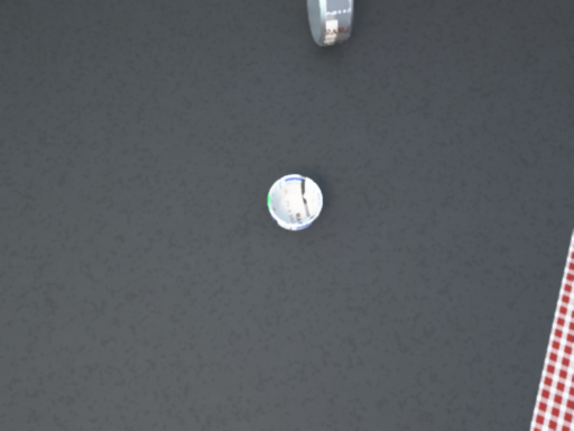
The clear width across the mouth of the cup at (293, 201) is 5 centimetres.
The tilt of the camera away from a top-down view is 17°.
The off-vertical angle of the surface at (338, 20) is 23°.
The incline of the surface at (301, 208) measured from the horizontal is 0°.
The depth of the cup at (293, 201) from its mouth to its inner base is 3 centimetres.
